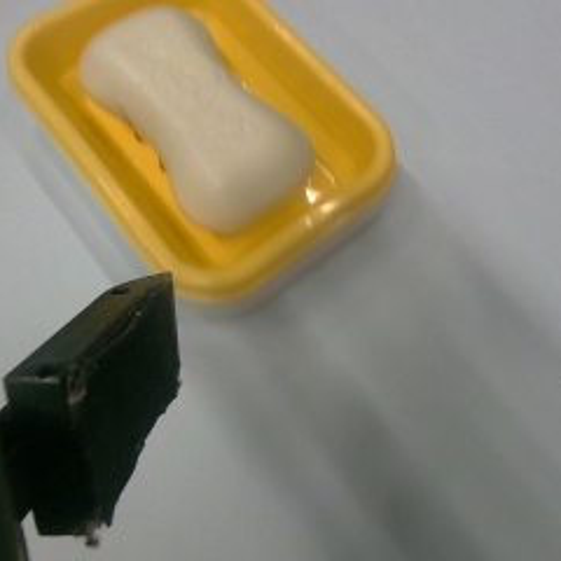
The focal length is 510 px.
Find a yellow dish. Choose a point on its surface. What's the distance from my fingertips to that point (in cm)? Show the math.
Where the fingertips would meet: pixel (364, 309), depth ≈ 11.2 cm
Yellow dish: pixel (223, 267), depth ≈ 15.6 cm
Forward = object depth - fingertip depth = 15.6 - 11.2 = 4.4 cm
Right of the fingertips ≈ -4.0 cm
Down from the fingertips ≈ -1.0 cm
Total distance = sqrt(forward^2 + right^2 + down^2) = sqrt(4.4^2 + (-4.0)^2 + (-1.0)^2) = 6.0 cm
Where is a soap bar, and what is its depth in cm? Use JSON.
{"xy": [237, 155], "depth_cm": 16.3}
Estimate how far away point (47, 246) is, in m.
0.192
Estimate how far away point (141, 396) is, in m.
0.078
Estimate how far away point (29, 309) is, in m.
0.184
